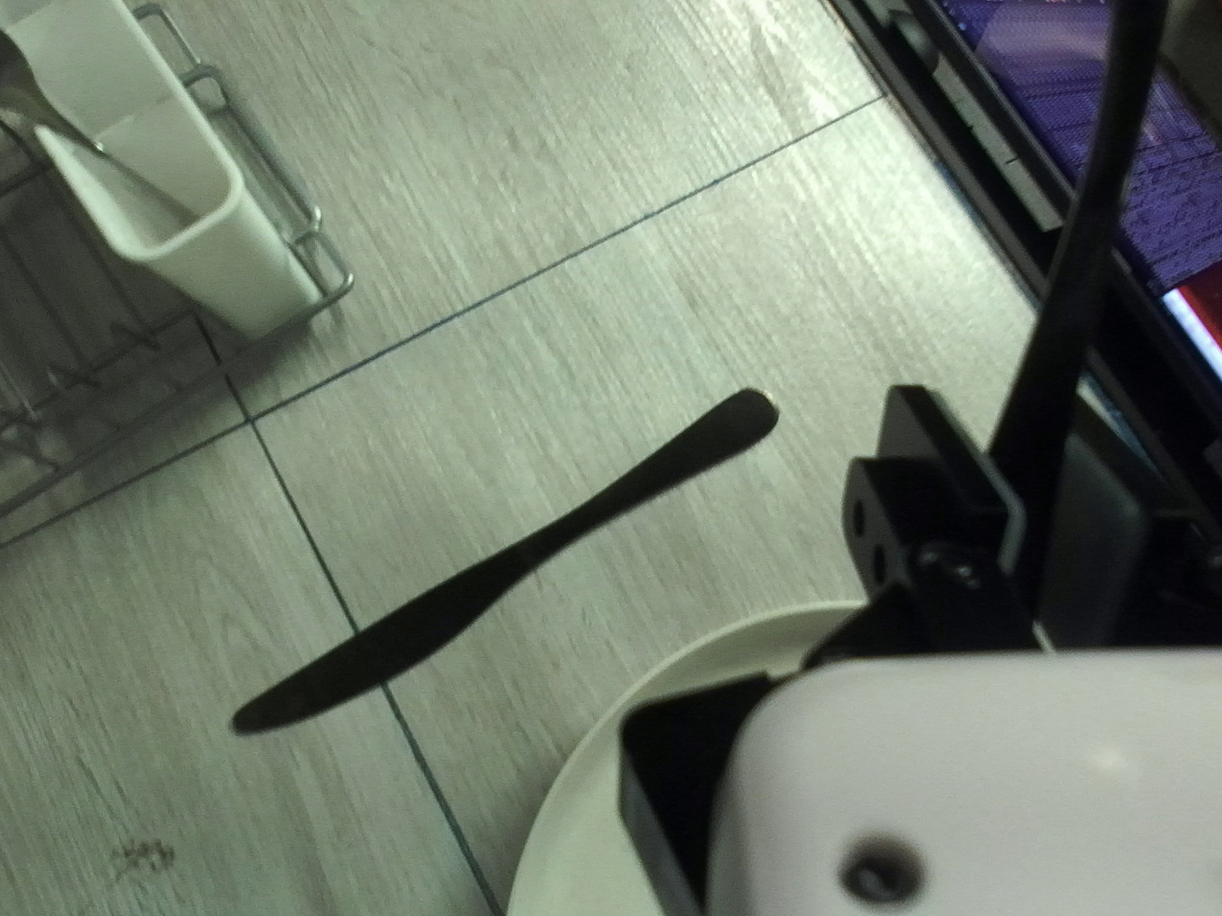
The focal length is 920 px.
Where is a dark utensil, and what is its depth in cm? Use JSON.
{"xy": [432, 619], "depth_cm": 35.1}
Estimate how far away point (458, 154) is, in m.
0.395
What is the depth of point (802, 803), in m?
0.071
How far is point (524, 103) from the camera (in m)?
0.401
